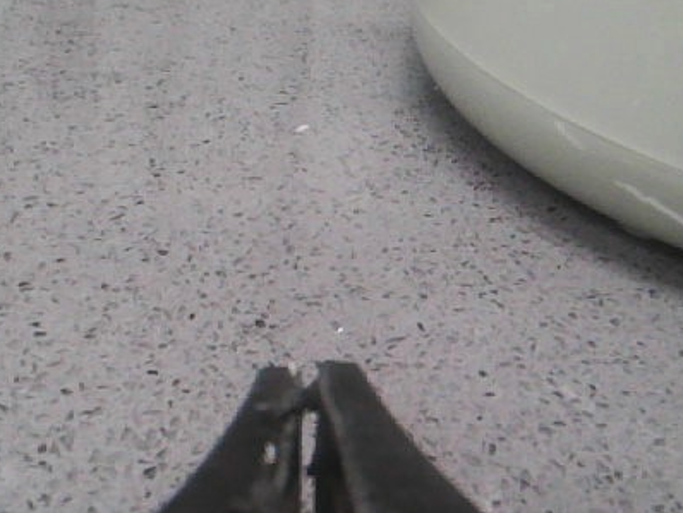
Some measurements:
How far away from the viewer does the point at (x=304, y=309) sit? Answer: It's roughly 20.7 cm from the lens.
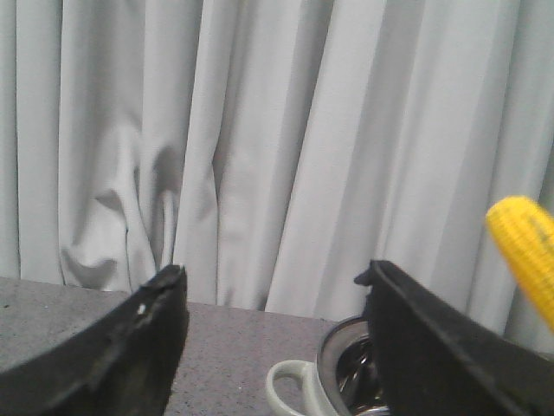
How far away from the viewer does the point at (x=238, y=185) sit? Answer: It's roughly 68.6 cm from the lens.
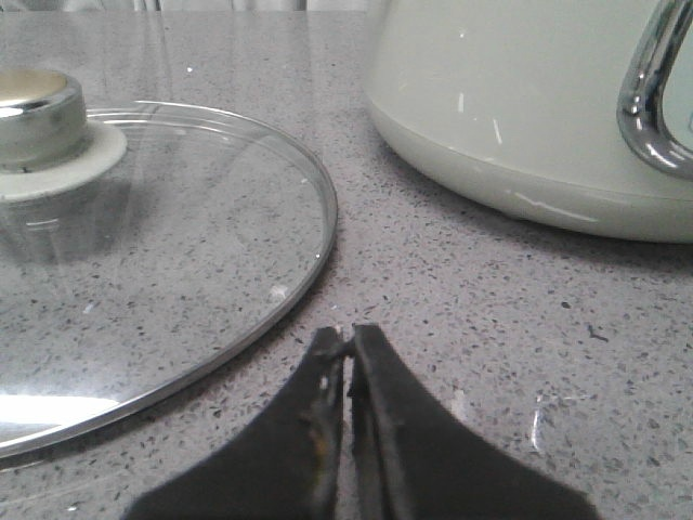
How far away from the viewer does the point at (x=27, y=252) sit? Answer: It's roughly 22.5 cm from the lens.
